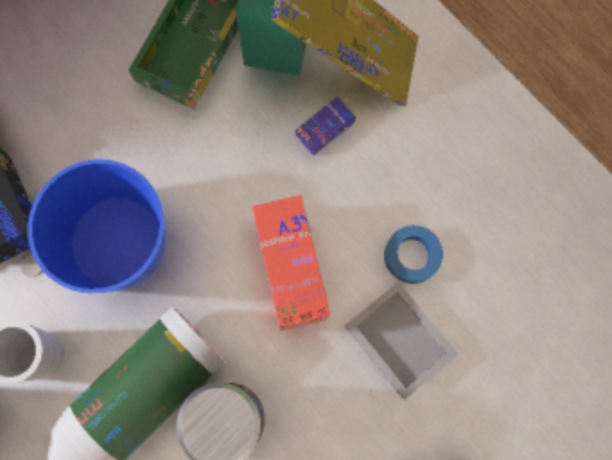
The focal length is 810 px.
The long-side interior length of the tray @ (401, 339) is 3 inches.
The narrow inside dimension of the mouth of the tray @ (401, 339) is 2 inches.
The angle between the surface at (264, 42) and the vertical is 0 deg.
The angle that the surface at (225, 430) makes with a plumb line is 90 deg.
